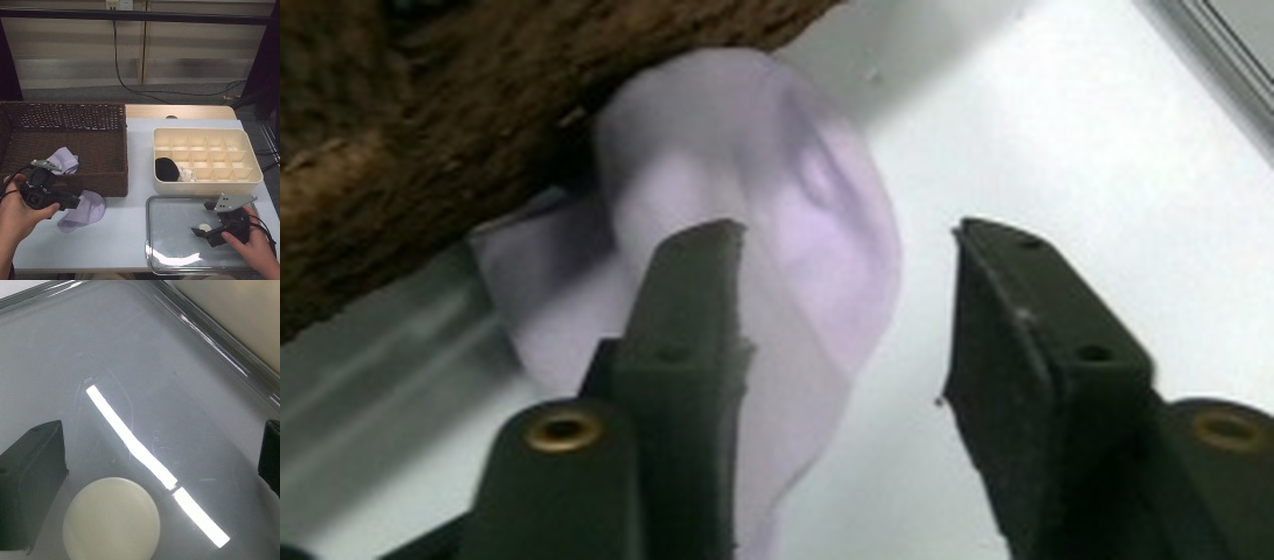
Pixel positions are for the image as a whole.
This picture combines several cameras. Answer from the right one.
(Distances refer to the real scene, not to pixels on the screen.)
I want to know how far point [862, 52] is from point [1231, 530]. 17.6 cm
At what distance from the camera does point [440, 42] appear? 9.7 cm
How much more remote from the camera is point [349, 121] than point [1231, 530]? 3.5 cm
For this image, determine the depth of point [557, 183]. 18.1 cm
